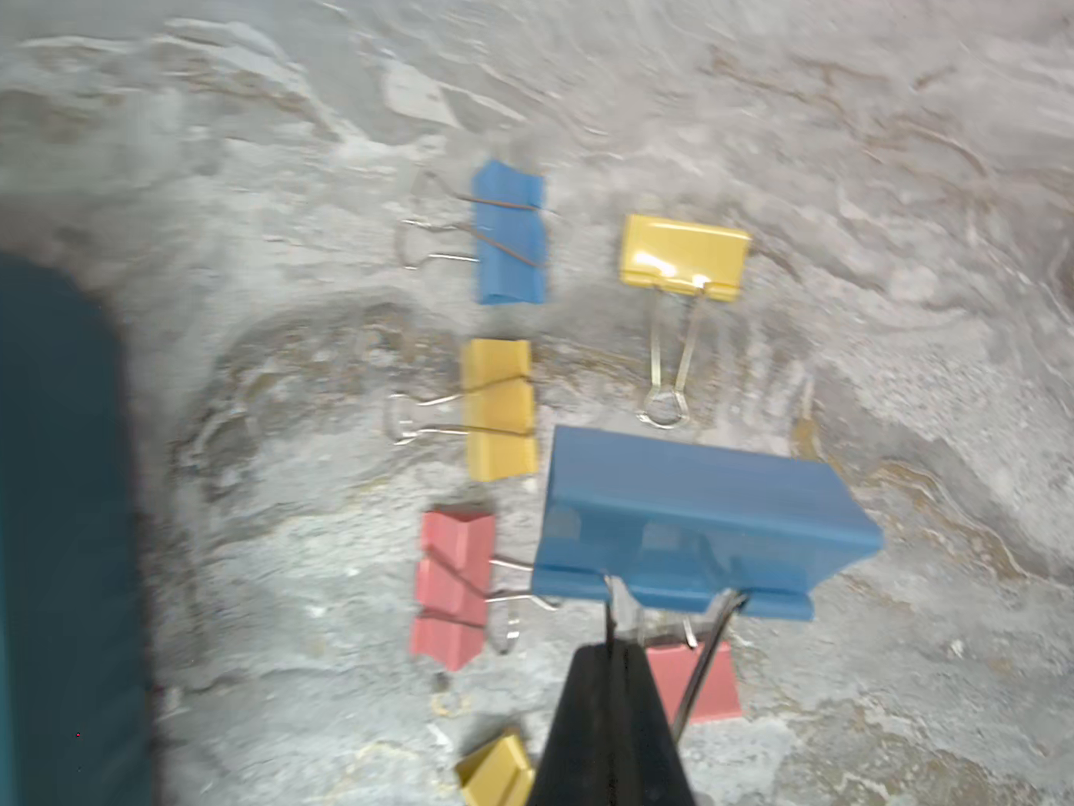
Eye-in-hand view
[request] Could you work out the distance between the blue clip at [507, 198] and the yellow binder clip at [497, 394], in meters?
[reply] 0.074 meters
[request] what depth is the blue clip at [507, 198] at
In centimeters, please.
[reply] 20.9 centimeters
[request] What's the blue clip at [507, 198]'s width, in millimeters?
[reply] 28 millimeters
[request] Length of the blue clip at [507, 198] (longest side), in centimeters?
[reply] 5.2 centimeters
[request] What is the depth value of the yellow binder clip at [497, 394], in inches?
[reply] 7.9 inches
